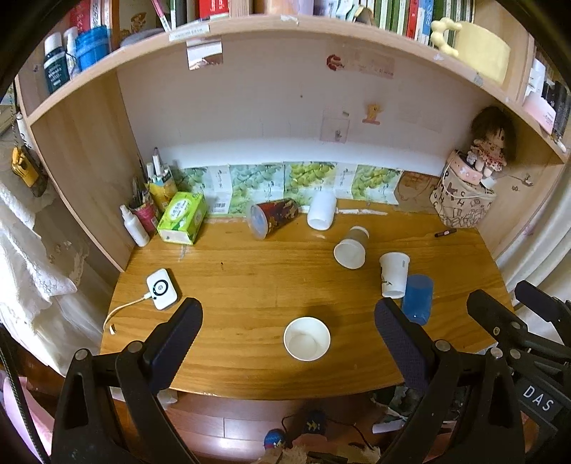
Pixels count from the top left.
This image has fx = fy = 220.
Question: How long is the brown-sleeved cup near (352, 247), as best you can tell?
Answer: 10.3 cm.

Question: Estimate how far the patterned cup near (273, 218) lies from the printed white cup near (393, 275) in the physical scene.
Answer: 29.3 cm.

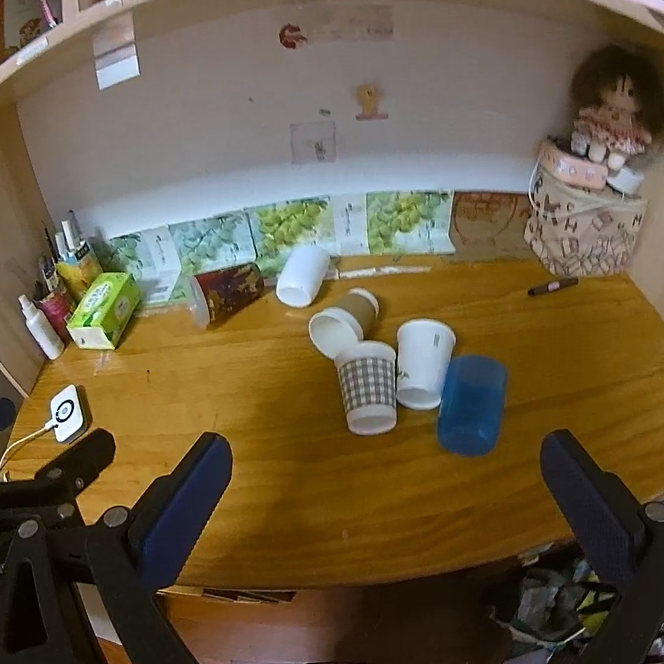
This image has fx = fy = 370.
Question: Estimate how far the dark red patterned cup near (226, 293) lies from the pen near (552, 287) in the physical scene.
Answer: 51.4 cm.

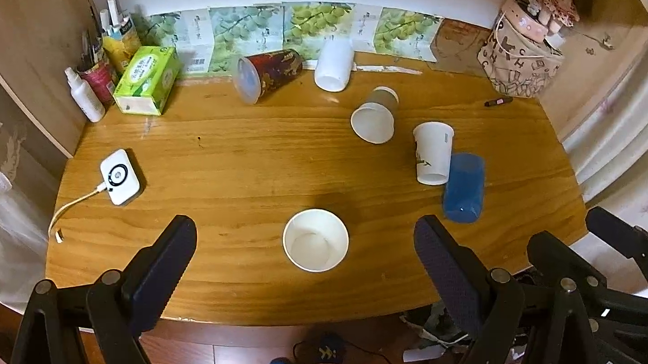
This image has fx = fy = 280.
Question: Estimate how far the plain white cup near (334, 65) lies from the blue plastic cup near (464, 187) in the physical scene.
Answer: 30.4 cm.

